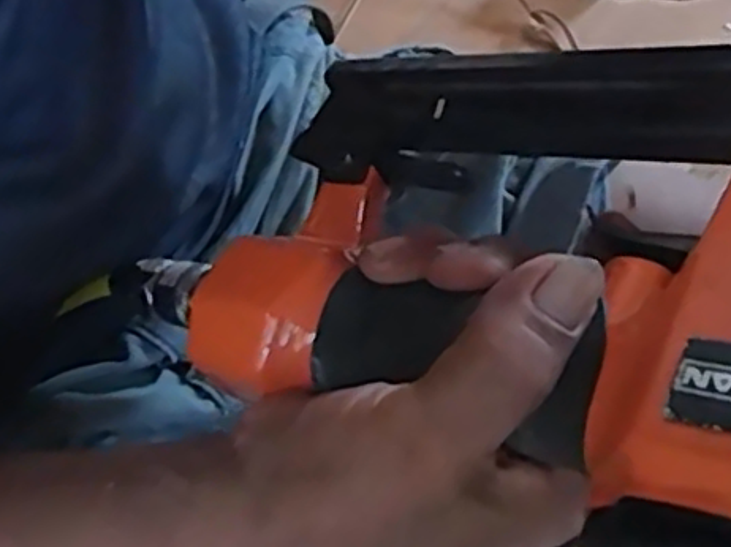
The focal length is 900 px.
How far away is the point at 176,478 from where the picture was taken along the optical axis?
23.7 centimetres

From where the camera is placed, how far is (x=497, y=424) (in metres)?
0.196

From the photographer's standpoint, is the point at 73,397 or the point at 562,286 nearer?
the point at 562,286

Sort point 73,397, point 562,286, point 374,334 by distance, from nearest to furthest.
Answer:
point 562,286 < point 374,334 < point 73,397

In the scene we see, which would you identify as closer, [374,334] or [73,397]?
[374,334]

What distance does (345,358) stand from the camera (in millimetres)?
244

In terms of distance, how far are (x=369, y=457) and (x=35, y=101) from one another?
5.90 inches

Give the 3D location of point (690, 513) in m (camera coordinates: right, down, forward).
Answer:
(0.058, 0.042, 0.164)

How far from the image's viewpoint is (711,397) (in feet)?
0.549

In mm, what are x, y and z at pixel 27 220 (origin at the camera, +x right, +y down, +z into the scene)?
(-105, -17, 280)

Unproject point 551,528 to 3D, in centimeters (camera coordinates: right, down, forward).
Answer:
(4.5, 6.2, 22.4)

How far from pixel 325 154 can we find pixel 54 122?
0.095m

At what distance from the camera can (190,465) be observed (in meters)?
0.241

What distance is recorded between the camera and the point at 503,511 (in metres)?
0.216

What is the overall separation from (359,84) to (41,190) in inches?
4.60

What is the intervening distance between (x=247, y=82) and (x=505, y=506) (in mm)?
231

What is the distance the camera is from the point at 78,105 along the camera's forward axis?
0.911ft

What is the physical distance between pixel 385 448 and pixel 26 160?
14.8 cm

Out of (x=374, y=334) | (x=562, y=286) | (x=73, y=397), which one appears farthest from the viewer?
(x=73, y=397)

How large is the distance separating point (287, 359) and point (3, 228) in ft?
0.327

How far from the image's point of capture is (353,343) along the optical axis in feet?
0.805

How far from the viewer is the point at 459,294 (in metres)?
0.236
